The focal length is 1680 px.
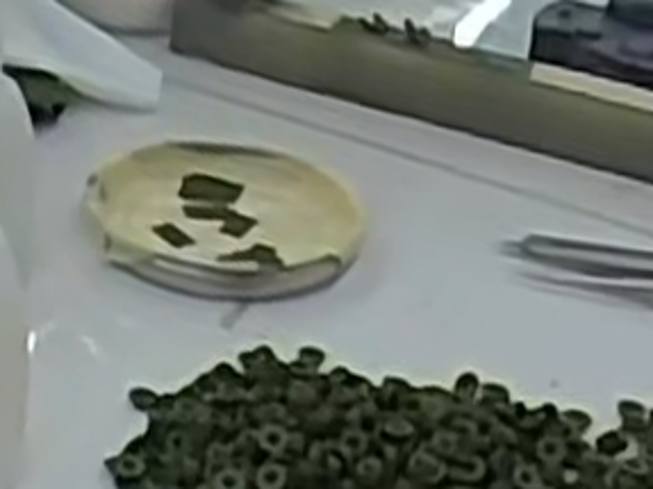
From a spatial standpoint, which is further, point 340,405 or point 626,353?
point 626,353

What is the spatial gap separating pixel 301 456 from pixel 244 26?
24.9 centimetres

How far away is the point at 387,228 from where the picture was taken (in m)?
0.512

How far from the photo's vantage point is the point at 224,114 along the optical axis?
22.11 inches

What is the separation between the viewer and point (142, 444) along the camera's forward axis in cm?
39.6

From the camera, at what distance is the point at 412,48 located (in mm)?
578

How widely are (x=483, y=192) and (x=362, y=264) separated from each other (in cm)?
7.0

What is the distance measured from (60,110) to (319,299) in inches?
4.59

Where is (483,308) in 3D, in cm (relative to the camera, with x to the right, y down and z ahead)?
(4.6, 1.9, 51.0)

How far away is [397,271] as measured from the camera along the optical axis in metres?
0.500

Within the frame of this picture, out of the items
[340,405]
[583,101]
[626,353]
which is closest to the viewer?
[340,405]

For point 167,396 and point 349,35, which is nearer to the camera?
point 167,396

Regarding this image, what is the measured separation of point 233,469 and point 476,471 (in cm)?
5.6

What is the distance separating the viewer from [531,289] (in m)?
0.501

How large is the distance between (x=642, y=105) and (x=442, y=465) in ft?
0.696

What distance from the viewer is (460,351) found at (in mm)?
518

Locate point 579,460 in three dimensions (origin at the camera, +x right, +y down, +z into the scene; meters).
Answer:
(0.061, 0.052, 0.419)

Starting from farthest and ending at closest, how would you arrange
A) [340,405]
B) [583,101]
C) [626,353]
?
[583,101]
[626,353]
[340,405]

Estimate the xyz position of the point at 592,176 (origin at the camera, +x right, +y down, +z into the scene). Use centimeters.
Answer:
(8.6, -2.2, 56.8)

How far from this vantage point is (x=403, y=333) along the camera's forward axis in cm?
50.9

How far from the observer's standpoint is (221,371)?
1.406ft

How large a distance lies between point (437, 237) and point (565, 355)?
51mm
